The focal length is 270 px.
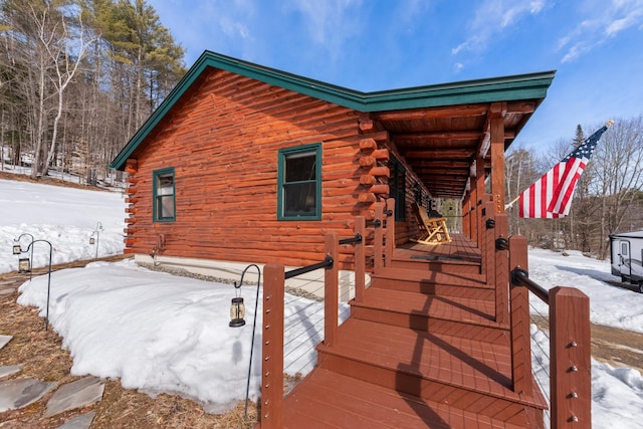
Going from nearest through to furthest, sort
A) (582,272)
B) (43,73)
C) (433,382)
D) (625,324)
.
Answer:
(433,382), (625,324), (582,272), (43,73)

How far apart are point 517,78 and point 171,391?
5.45m

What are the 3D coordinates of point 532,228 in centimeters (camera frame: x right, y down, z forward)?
(1872, 124, 2370)

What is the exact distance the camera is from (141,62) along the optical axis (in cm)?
2367

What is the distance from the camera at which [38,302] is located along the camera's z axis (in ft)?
16.1

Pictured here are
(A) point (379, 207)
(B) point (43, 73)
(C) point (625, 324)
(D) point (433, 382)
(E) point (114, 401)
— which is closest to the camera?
(D) point (433, 382)

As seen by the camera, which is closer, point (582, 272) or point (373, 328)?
point (373, 328)

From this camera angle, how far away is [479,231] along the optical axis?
19.2 ft

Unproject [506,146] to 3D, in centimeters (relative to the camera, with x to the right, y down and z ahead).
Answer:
(368, -136, 531)

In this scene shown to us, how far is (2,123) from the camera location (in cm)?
1997

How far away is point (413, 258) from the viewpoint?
4.32 m

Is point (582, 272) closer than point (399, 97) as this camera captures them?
No

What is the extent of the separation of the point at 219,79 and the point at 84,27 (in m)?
21.3

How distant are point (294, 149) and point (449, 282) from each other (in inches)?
148

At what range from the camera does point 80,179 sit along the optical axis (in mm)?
21594

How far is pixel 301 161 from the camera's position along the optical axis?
19.0ft

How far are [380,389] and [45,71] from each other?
26947 millimetres

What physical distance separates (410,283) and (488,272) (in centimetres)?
94

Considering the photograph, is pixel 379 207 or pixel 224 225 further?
pixel 224 225

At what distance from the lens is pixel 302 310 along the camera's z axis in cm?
419

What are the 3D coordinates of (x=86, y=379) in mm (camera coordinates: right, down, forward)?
(-2516, 1767, 2873)

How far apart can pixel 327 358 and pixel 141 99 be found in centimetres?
2999

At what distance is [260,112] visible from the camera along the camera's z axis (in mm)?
6062
